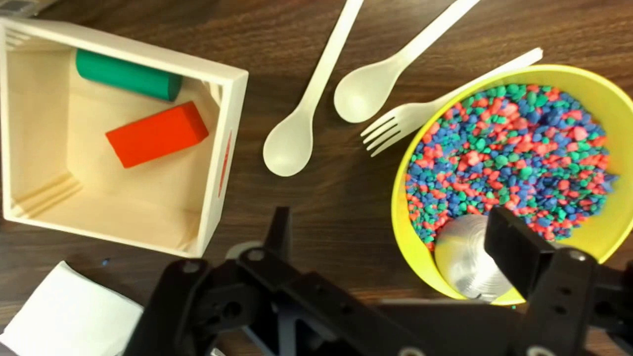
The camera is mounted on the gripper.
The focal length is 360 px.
Query: In top-left-origin pixel coordinates, is the y of the red block @ 158,135 minus the y of the ladle negative or positive?
Result: negative
Query: If the robot shifts sideways to the camera's right, does it go away from or toward the red block @ 158,135?
Result: away from
Query: Splitting the image down the middle and listing items per half, on which half's list, left or right, does the red block @ 158,135 appear?
Result: left
Query: If a printer prints this photo starting from its bottom edge, which of the ladle or the red block @ 158,135 gets printed first?
Result: the ladle
Query: Which side of the image is free of the ladle, left or right?
Result: left
Query: For the ladle to be kept by the crop, which half of the frame should be trimmed off, left or right?
Result: left
